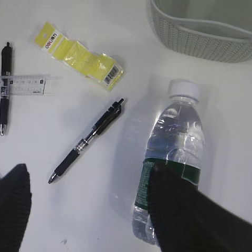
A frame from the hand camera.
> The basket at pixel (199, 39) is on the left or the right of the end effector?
right
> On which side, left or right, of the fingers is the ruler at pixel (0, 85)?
left
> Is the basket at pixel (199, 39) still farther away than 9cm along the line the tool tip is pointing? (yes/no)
yes
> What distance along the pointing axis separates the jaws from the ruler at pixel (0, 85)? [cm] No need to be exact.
around 27cm
